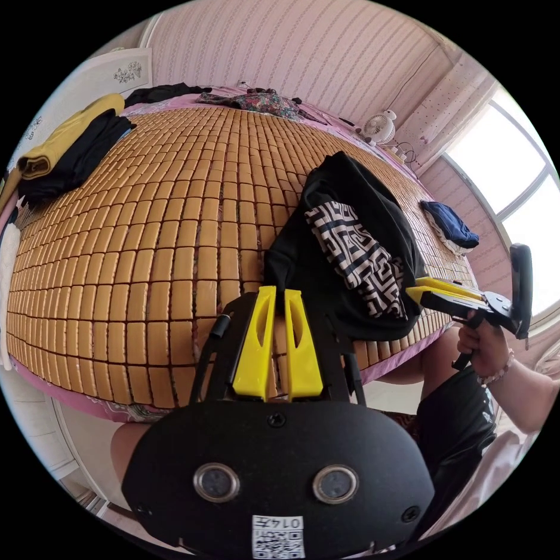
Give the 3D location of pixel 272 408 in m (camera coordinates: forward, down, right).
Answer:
(0.048, 0.044, -0.003)

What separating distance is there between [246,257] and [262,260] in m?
0.020

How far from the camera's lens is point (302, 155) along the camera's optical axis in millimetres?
388

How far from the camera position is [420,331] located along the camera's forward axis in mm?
255

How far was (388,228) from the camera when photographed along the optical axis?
0.223 metres

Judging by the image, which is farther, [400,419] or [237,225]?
[400,419]

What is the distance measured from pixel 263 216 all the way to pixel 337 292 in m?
0.152

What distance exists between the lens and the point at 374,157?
0.729 meters

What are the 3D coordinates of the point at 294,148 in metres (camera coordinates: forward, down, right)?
(0.397, -0.375, 0.040)

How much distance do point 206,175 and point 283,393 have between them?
0.345 meters

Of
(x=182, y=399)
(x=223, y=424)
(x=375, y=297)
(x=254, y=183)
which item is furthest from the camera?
(x=254, y=183)

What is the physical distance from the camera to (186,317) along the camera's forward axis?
15.3 centimetres

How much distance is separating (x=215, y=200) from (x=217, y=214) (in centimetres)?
2.8

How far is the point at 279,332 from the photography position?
0.581 feet

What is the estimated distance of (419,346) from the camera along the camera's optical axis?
27.9 cm

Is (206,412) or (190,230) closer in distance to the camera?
(206,412)

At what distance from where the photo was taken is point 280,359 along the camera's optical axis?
0.164m

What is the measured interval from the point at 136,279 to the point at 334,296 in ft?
0.790

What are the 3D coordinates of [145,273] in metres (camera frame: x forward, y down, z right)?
(0.157, -0.009, -0.154)

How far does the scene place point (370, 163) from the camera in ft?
1.997

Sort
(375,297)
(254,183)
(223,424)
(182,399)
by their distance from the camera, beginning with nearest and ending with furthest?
1. (223,424)
2. (182,399)
3. (375,297)
4. (254,183)

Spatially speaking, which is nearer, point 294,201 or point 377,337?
point 377,337

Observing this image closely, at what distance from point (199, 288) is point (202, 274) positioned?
0.017m
